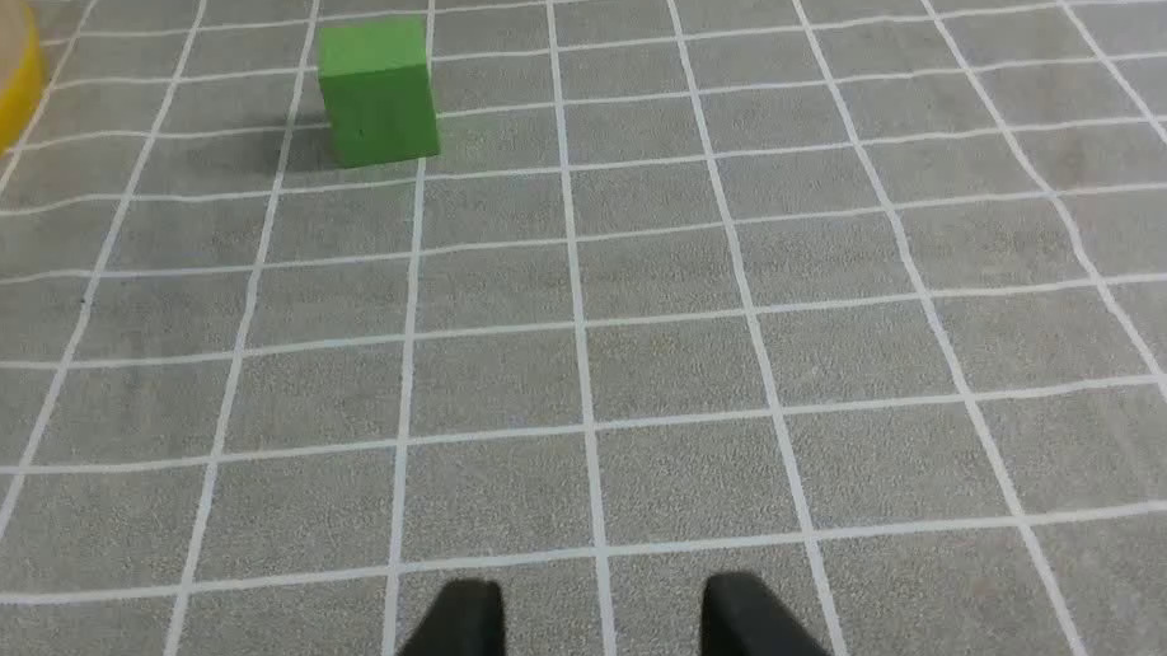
- For a 2 centimetres opening, is the cube narrow enough?
- Nope.
